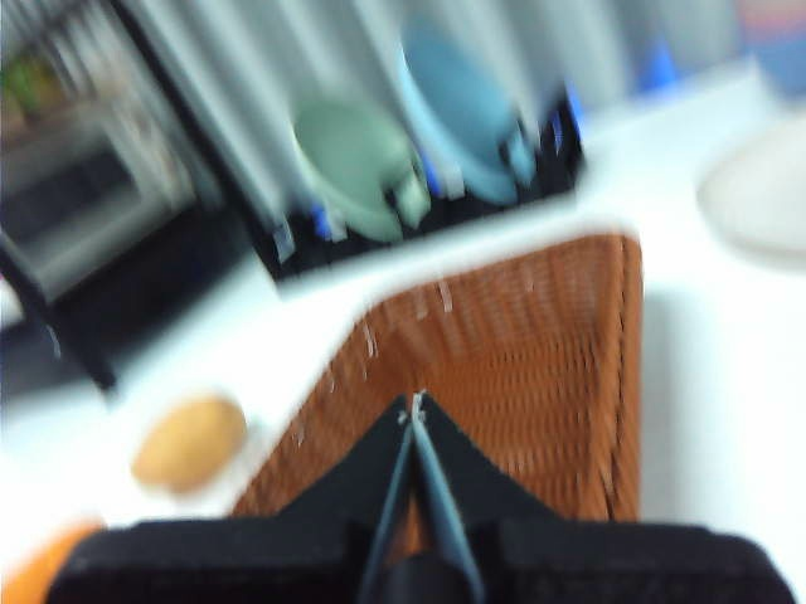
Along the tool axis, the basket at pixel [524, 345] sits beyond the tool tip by 246 millimeters.
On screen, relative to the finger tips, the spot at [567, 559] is lower.
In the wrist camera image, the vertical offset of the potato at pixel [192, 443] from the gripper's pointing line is 170 millimeters down.
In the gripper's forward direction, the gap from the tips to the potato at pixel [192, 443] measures 237 millimeters.
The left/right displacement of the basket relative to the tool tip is 76 millimeters right.
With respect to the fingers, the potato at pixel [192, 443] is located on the left.
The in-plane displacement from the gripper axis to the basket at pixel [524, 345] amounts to 76 millimeters right and 97 millimeters down.
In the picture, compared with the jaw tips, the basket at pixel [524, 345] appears higher.
